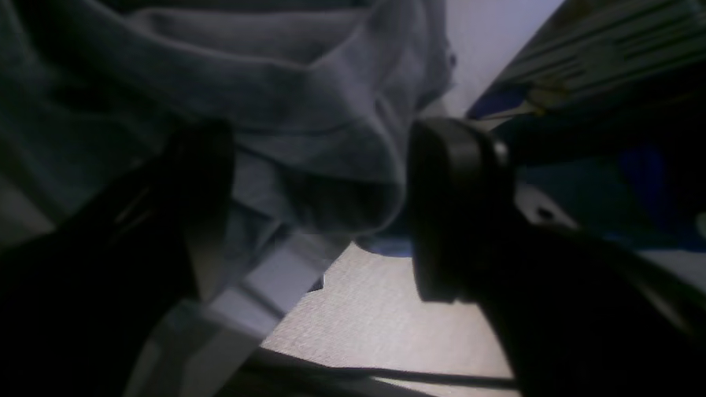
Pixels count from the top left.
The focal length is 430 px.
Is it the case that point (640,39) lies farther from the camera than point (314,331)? no
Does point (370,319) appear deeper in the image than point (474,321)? no
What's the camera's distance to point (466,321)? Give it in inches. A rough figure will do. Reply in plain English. Close to 58 in.
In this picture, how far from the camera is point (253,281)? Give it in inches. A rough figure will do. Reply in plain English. I'd say 8 in.
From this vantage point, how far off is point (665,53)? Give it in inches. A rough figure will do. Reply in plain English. I'd say 33 in.
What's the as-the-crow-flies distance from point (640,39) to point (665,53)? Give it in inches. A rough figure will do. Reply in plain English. roughly 2 in
